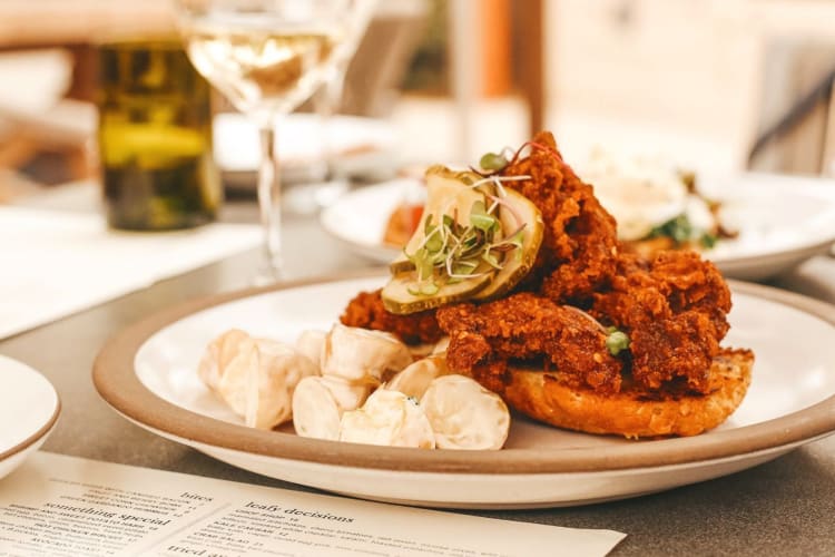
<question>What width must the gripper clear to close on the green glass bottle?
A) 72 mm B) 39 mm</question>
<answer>A)</answer>
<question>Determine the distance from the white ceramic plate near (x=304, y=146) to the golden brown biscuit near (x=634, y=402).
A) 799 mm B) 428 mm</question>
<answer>A)</answer>
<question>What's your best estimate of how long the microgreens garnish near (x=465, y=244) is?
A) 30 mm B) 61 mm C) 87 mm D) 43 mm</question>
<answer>B)</answer>
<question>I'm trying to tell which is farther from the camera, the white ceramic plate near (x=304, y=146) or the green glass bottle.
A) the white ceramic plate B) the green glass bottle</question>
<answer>A)</answer>
